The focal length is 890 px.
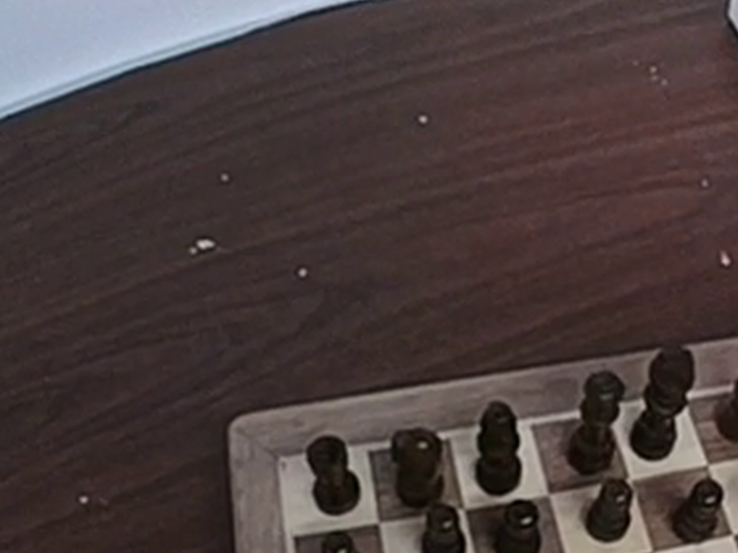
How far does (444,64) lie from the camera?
517 mm

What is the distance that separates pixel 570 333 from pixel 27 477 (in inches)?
9.60

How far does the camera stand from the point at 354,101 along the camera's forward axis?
19.63 inches

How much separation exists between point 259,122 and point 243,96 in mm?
30

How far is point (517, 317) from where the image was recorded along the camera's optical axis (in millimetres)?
387

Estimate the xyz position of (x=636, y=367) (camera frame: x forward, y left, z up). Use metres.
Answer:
(0.336, -0.105, -0.035)

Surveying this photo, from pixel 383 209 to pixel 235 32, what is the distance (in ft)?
0.674

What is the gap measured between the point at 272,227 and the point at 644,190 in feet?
0.614

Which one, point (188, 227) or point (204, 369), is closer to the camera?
point (204, 369)

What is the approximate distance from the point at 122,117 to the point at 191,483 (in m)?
0.255

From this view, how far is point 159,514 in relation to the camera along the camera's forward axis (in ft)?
1.114

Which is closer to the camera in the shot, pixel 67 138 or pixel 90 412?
pixel 90 412

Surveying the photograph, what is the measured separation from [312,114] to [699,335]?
0.245m

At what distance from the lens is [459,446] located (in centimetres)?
31.9

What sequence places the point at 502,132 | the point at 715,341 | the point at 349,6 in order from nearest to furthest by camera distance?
the point at 715,341
the point at 502,132
the point at 349,6

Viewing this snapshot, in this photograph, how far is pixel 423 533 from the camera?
284 millimetres

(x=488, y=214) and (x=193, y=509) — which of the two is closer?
(x=193, y=509)

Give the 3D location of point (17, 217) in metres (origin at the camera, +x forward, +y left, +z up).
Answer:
(0.466, 0.194, 0.037)

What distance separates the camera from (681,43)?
20.53 inches

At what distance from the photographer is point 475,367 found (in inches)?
14.63

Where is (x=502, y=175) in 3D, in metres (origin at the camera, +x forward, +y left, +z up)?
(0.448, -0.067, 0.052)

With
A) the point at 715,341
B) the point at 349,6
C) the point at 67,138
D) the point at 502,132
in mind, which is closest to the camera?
the point at 715,341

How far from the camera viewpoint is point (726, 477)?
0.299 metres
